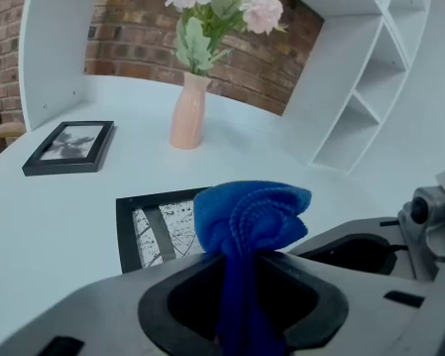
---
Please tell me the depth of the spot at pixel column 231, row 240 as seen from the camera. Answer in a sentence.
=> The spot at pixel column 231, row 240 sits about 102mm away.
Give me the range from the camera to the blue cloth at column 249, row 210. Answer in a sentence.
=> The blue cloth at column 249, row 210 sits about 103mm away.
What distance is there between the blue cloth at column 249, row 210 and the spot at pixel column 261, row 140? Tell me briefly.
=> roughly 395mm
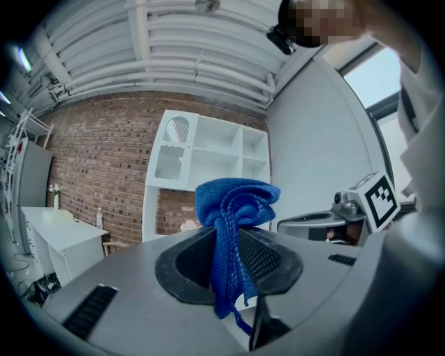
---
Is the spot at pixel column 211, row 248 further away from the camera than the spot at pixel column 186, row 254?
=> Yes
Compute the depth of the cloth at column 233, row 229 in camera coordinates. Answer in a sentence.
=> I'd estimate 104mm.
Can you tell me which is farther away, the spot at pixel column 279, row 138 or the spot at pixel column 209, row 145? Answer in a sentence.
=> That would be the spot at pixel column 279, row 138.
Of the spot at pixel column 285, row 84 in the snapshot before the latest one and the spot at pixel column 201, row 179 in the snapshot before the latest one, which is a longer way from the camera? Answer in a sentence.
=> I think the spot at pixel column 285, row 84 in the snapshot before the latest one.
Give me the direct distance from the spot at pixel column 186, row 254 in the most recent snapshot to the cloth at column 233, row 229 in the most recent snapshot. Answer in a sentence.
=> I get 56mm.
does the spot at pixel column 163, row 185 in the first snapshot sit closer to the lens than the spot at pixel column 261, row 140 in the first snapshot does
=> Yes
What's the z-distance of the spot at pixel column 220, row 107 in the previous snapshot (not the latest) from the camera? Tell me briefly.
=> Roughly 468mm from the viewpoint.
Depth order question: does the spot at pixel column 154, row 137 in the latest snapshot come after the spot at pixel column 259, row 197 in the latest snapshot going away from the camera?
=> Yes
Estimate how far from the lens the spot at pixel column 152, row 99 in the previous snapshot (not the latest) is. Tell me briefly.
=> Approximately 406mm.
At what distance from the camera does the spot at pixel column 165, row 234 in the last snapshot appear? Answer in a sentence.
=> It's about 855mm away.
